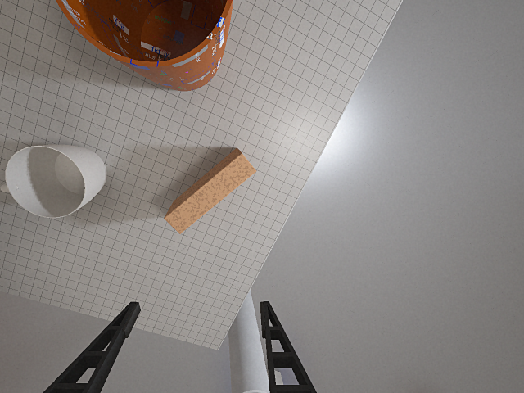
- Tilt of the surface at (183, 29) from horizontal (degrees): 0
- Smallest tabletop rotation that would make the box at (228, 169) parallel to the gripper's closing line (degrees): 38
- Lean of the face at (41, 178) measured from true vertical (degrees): 8
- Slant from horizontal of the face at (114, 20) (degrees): 88
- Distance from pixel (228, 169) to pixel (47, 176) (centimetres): 27.4
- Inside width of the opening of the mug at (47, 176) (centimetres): 9.0
